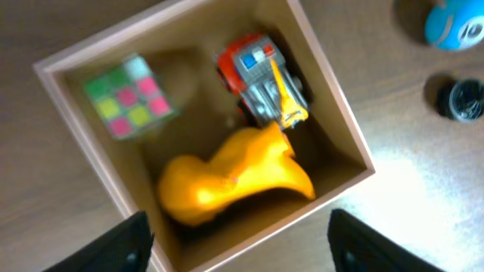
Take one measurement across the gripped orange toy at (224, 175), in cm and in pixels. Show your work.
Real span ≈ 13.4 cm
Edges: (158, 191), (293, 160)
Apparent span = √((293 − 158)² + (191 − 160)²) = 139 px
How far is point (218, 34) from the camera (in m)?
0.276
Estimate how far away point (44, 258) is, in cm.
27.0
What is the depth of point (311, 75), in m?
0.211
